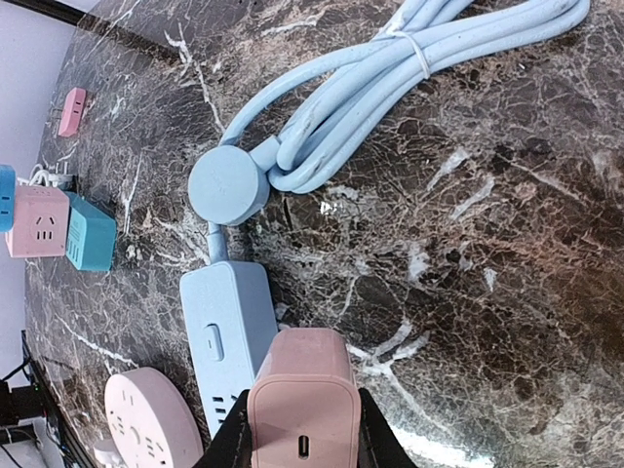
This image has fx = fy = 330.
Q1. Is the pink block at pixel (37,234) closer to the image's left edge than to its right edge?
(A) no
(B) yes
A1. B

Q2. If this image were displayed mirrored, would the blue cube adapter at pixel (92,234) show up on the right or left half?
(A) left
(B) right
A2. B

Q3. If the blue cube adapter were moved across to the opposite side of the gripper, which way would it go in the image, left or right?
(A) left
(B) right
A3. B

